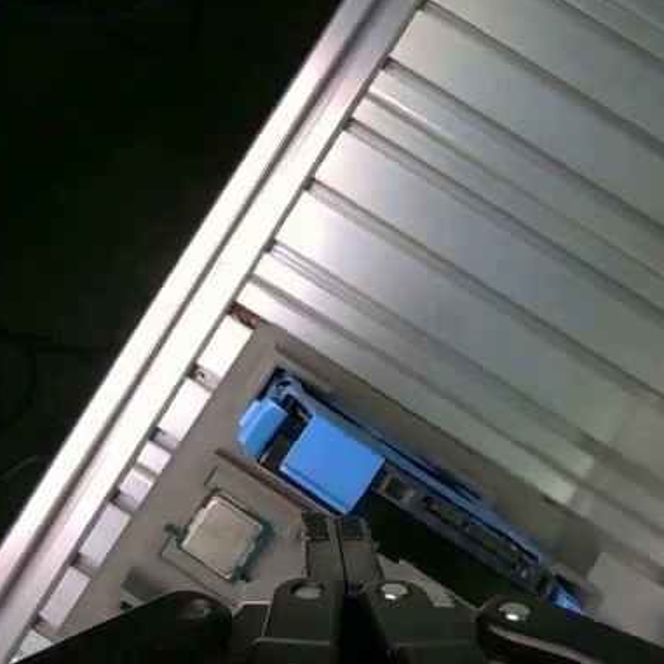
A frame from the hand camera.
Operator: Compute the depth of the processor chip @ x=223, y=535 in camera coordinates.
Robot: 0.349 meters
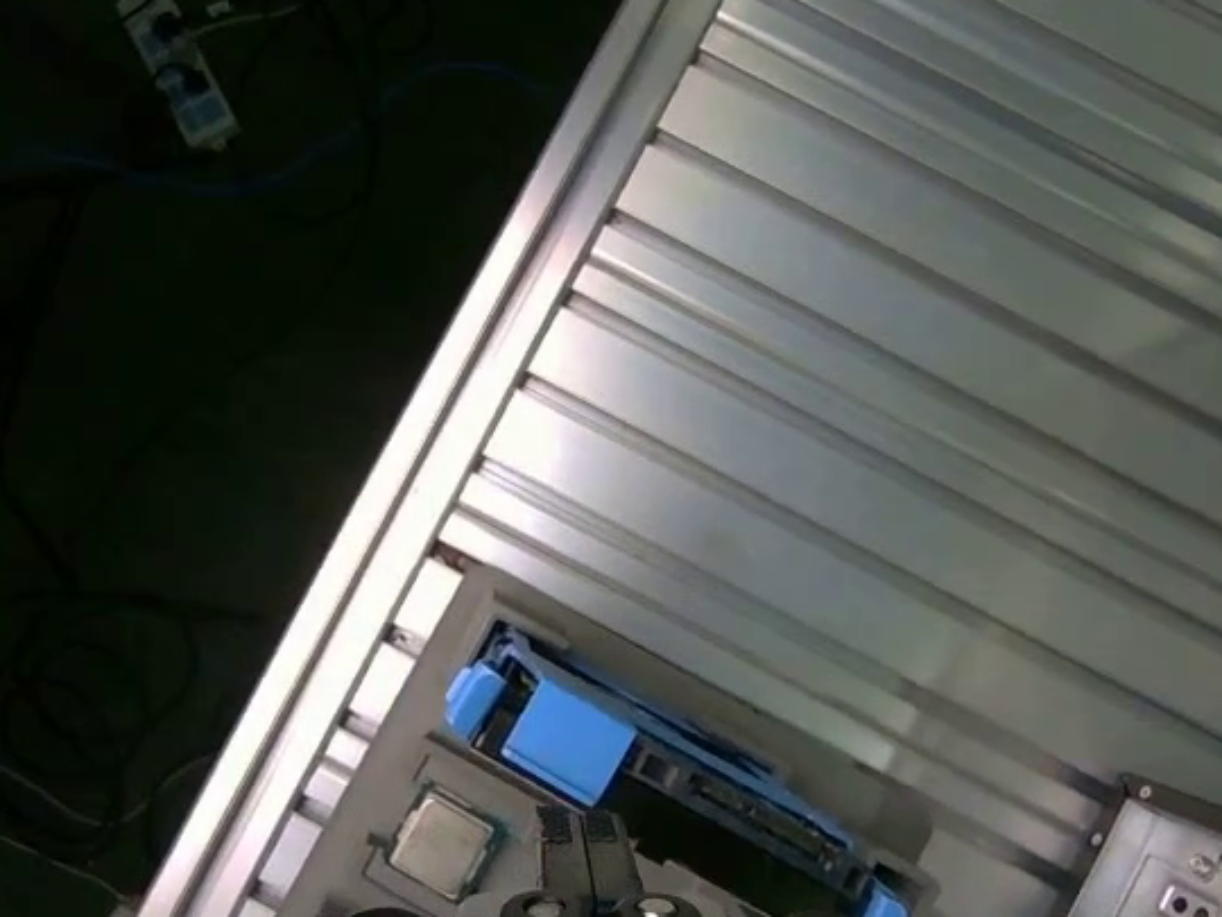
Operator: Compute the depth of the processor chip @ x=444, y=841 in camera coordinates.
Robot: 0.349 meters
